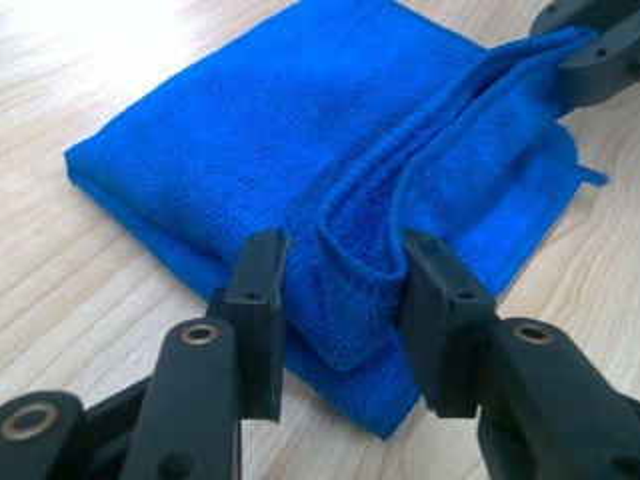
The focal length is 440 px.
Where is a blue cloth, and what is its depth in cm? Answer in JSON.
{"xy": [355, 129], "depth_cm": 15.4}
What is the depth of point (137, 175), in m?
0.142
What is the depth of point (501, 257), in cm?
14.1
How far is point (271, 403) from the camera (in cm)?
7.7
